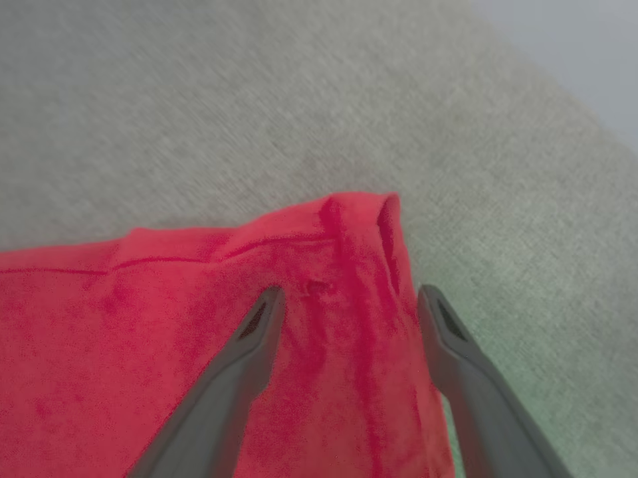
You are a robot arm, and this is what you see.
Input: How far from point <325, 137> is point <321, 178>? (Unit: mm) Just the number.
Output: 22
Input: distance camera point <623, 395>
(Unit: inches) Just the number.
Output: 5.2
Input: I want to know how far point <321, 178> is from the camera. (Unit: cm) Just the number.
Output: 15.0
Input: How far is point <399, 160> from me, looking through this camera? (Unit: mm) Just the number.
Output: 155
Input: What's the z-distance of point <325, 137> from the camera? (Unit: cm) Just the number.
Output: 15.6
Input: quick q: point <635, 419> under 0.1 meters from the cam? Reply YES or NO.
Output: NO
